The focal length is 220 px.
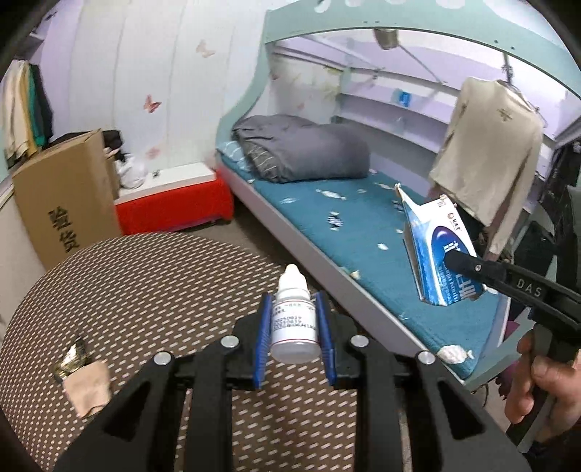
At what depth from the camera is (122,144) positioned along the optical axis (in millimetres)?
1016

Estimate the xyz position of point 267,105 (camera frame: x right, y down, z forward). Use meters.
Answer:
(-0.198, -1.096, 1.537)

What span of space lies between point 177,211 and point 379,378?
144.8 cm

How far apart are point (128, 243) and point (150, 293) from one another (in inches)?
5.18

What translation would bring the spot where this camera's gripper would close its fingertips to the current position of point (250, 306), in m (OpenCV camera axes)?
(-0.050, 0.043, 0.131)

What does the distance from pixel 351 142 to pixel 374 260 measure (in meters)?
0.953

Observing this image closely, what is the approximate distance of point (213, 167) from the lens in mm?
1603

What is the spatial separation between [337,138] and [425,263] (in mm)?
1396

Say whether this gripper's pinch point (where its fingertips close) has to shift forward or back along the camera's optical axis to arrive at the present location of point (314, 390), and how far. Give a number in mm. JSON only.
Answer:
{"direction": "forward", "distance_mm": 58}

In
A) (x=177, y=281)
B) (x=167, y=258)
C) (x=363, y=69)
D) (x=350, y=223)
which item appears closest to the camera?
(x=177, y=281)

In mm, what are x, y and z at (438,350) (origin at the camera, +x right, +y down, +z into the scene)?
(442, 327, 508)

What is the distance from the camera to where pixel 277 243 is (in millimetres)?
1501

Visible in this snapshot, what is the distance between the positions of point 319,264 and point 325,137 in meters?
0.888

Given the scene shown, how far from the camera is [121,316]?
0.679 ft

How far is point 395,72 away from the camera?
1.303m

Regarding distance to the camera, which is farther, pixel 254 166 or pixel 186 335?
pixel 254 166

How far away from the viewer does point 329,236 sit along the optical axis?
90.1cm

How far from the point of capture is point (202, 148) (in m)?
1.463

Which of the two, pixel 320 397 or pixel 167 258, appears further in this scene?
pixel 167 258

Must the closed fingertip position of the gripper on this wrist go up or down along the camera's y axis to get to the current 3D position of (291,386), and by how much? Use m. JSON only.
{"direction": "down", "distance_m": 0.109}

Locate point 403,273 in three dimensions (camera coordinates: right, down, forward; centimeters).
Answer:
(42.6, 11.7, 77.2)

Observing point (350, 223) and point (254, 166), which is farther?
point (254, 166)

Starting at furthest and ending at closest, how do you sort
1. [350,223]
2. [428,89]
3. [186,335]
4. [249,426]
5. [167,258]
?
[428,89], [350,223], [167,258], [186,335], [249,426]

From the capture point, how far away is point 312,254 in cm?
90.5

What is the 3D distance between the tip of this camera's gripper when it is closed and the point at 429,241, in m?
0.134

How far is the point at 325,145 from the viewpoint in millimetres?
1298

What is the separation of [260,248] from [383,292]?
921 mm
